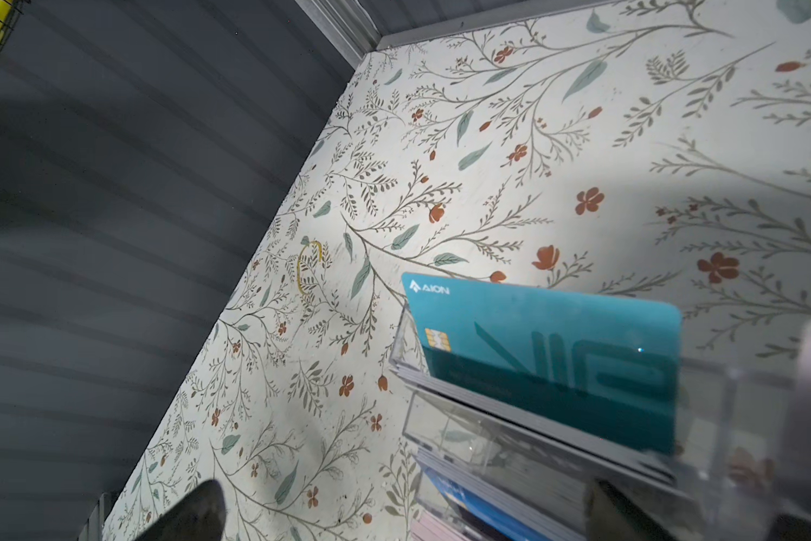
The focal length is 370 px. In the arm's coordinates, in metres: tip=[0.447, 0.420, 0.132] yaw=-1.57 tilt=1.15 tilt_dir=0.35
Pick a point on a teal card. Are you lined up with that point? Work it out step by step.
Teal card: pixel (553, 358)
Where the gripper would land if lowered vertically: (486, 509)
Gap right in the image ≈ 0.039 m
Gap up in the image ≈ 0.034 m
Image right, in the arm's axes = (cos(yaw), sin(yaw)) = (cos(-1.57), sin(-1.57)) = (0.001, -1.000)
Image up, in the arm's axes = (-sin(yaw), cos(yaw)) = (1.000, 0.001)
Move = gap right · image right + gap up · image up = 0.039 · (0.001, -1.000) + 0.034 · (1.000, 0.001) = (0.034, -0.039) m
Target = tip + move = (0.447, 0.420) + (0.034, -0.039) = (0.481, 0.381) m
Length of the move = √(0.034² + (-0.039)²) = 0.052 m
Lined up (within 0.02 m)? 0.052 ≥ 0.02, so no
